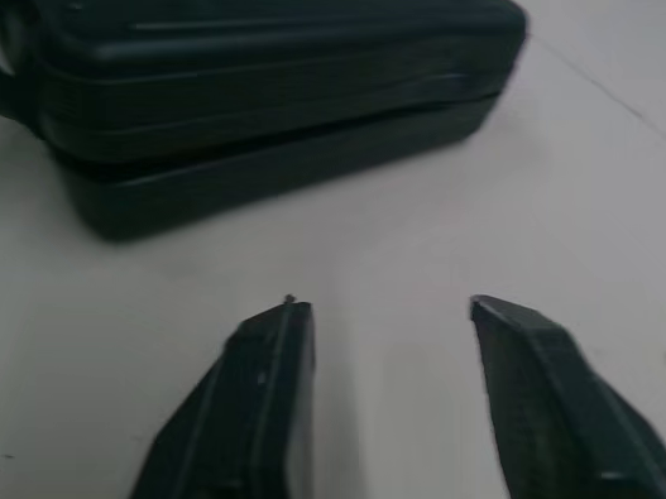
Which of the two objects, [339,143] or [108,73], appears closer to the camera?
[108,73]

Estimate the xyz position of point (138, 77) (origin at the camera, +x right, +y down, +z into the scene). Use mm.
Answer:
(-48, -42, 124)

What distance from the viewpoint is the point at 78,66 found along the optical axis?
11.9 cm

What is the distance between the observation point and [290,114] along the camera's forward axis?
158mm

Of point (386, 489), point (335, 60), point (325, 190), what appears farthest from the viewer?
point (325, 190)

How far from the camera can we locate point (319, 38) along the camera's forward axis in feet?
0.478

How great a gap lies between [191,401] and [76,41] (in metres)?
0.098

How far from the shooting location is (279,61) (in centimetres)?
14.2

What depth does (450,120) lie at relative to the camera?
0.215 metres

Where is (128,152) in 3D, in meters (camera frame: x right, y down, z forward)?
(-0.055, -0.026, 0.136)

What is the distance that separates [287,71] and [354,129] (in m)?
0.043

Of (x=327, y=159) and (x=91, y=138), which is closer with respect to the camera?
(x=91, y=138)

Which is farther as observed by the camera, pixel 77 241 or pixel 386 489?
pixel 77 241

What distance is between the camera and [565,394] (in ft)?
0.196

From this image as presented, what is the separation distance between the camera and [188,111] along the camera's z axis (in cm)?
13.7

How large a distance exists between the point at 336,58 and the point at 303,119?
0.022 meters

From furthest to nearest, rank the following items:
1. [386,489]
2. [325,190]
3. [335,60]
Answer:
[325,190] → [335,60] → [386,489]

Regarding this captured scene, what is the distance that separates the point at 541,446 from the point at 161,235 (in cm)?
13.6

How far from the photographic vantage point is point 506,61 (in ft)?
0.676

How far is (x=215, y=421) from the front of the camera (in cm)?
6.0

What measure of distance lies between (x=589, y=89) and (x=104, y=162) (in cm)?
28.2

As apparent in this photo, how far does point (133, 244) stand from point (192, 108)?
51 millimetres

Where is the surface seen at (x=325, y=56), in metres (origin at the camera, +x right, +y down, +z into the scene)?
(-0.002, -0.057, 0.149)
